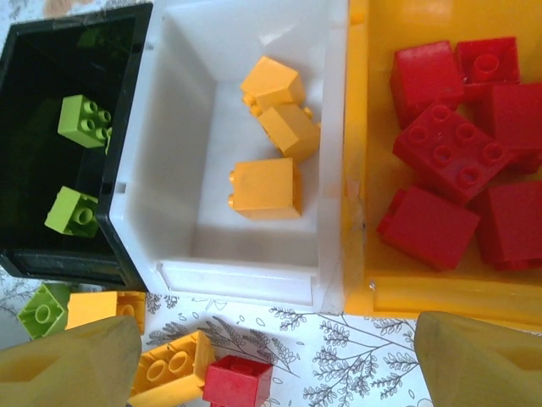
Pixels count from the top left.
### Along the viewing direction, how far away is the spot at column 329, row 151? No need to be exact.
15 centimetres

### What distance separates the orange bin @ column 360, row 170 from the camera? No need to be exact.
15 centimetres

### Is the white bin @ column 182, row 127 more distant from the camera than 10 centimetres?
Yes

### Which of the spot at column 58, row 26 or the spot at column 446, row 362 is the shorter distance from the camera?
The spot at column 446, row 362

